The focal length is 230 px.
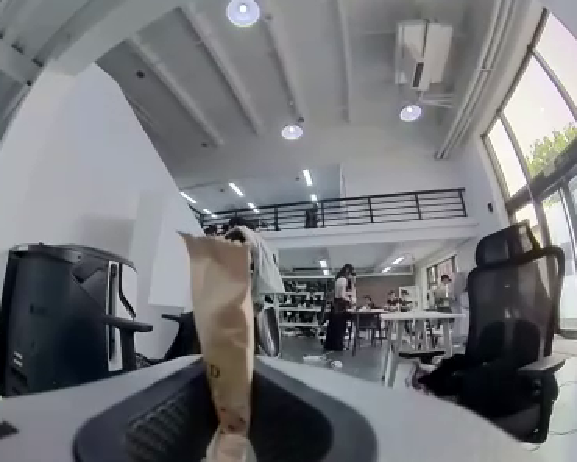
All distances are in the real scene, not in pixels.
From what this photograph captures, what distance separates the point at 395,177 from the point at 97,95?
643.5 centimetres

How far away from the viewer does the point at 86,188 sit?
1.942 m

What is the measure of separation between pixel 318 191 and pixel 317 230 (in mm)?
2085

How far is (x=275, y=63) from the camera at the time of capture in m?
4.927

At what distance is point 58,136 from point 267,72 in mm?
4941

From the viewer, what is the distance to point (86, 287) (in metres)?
0.850

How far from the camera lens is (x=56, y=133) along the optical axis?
153.7cm

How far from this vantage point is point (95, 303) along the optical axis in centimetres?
89.1

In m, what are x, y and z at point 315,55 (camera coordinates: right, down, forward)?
(0.768, -3.854, 4.628)

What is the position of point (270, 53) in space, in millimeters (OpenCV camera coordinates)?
(-226, -4050, 4695)

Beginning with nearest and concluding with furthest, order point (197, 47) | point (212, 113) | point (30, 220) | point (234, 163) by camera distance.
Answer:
point (30, 220), point (197, 47), point (212, 113), point (234, 163)

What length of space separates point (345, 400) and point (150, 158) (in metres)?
3.933

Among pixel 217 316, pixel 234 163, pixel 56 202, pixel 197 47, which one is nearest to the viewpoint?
pixel 217 316

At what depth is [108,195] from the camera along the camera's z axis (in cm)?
226.8

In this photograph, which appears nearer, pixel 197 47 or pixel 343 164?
pixel 197 47

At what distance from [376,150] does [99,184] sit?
20.968 feet

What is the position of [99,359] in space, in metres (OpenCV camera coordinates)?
(-0.938, 0.676, 0.846)

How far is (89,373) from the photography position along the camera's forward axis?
77.8 centimetres

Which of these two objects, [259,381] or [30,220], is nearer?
[259,381]

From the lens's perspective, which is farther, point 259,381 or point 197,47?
point 197,47

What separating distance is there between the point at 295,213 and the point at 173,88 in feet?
14.950

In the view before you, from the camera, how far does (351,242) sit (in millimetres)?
5765

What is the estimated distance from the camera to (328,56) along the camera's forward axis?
4658mm
